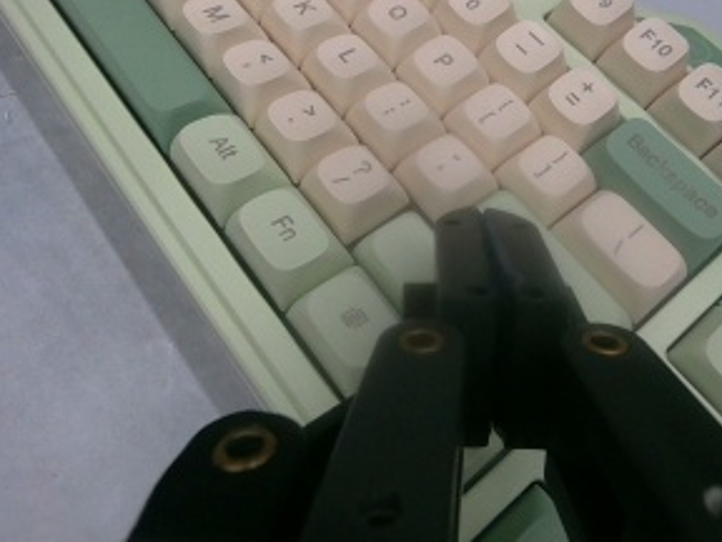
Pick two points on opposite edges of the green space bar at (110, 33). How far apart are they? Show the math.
True size ≈ 1.7 cm
Edges: (90, 50), (148, 5)
Size in pixels = √((148 − 90)² + (50 − 5)²) = 73 px
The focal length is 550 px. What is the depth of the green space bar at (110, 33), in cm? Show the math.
Depth = focal length × true size ÷ size in pixels = 550 × 1.7 ÷ 73 = 12.8 cm
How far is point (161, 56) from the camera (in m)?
0.125
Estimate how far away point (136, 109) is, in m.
0.124
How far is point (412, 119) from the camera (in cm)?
12.5
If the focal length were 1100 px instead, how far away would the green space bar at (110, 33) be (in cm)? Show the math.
Depth = focal length × true size ÷ size in pixels = 1100 × 1.7 ÷ 73 = 25.6 cm
